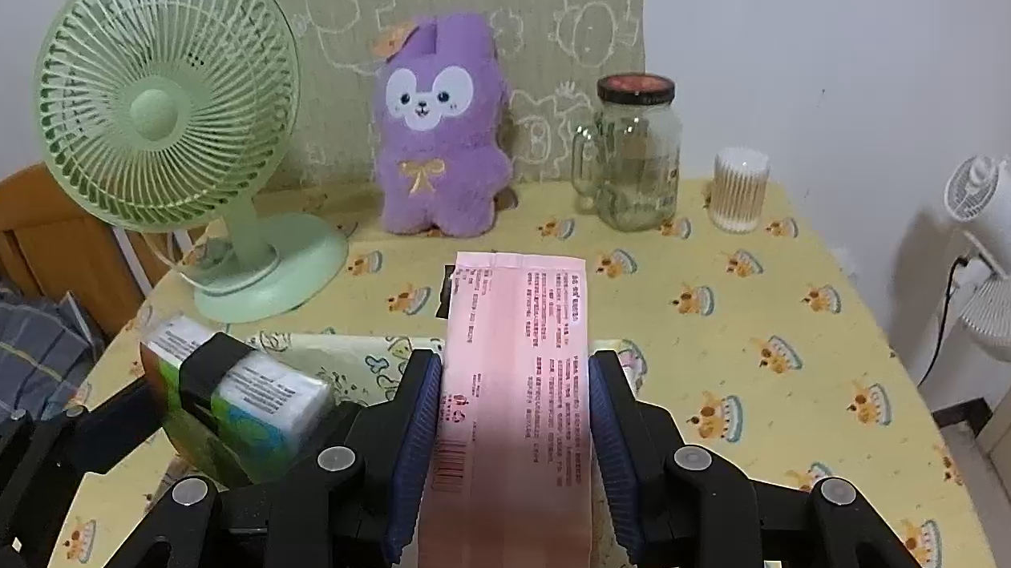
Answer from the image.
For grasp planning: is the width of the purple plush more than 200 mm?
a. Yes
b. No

b

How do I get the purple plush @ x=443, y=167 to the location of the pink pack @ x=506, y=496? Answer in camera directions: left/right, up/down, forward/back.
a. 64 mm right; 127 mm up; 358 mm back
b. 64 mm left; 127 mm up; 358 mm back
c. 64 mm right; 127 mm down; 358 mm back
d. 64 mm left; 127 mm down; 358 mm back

c

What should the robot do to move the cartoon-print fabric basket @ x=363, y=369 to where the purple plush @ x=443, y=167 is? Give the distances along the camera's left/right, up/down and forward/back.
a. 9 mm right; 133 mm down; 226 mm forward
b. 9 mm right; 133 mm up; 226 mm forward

b

